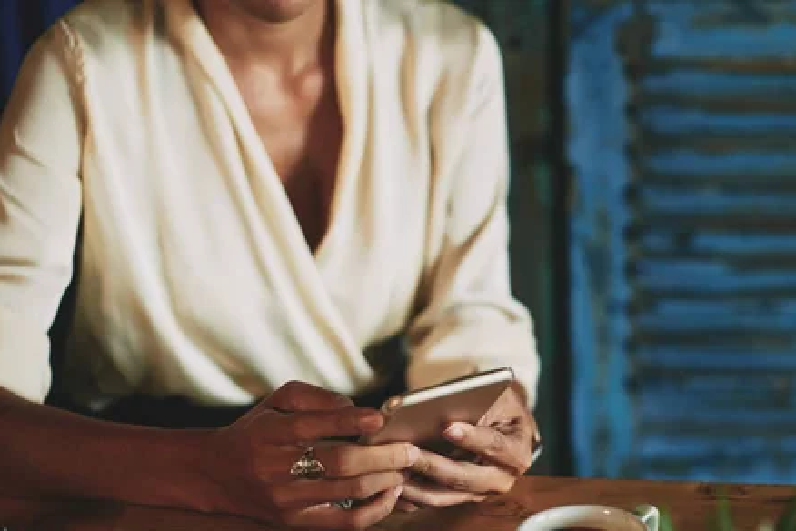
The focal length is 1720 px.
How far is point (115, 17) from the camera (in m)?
1.693
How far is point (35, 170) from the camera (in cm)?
162.9
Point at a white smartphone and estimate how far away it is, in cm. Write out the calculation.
Position in the image: (440, 410)
Edges: (364, 442), (515, 377)
Size in the image = √((515 − 364)² + (442 − 377)²) = 164 px
Physical size ≈ 12.8 cm
Depth = focal length × physical size / size in the image = 1720 × 12.8 / 164 = 134.2 cm
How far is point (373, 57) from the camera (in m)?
1.759
